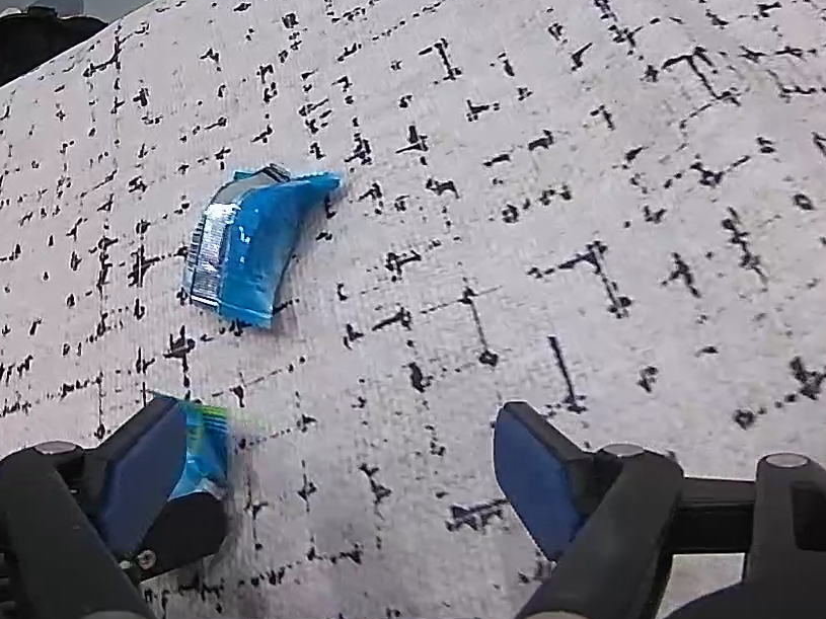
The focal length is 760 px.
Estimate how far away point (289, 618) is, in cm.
19.0
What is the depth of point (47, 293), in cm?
31.7
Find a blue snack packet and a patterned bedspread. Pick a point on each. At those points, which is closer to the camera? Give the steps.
Blue snack packet: at (245, 233), depth ≈ 24.4 cm
Patterned bedspread: at (719, 109), depth ≈ 21.3 cm
Comparison: 21.3 < 24.4
Closer: patterned bedspread
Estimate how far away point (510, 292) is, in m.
0.220
